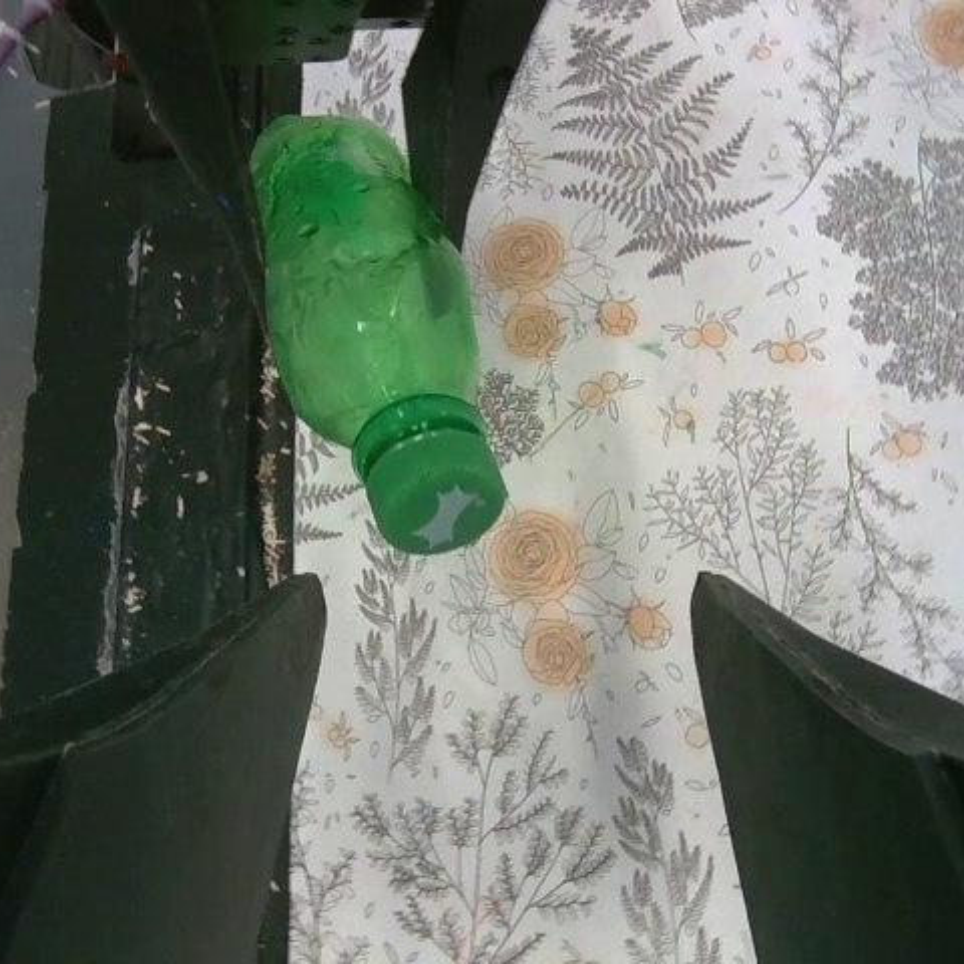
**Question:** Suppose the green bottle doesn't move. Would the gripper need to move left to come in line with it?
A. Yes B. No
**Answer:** A

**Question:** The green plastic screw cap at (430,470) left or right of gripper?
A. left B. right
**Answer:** A

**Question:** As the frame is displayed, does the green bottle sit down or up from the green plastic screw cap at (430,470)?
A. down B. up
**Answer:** B

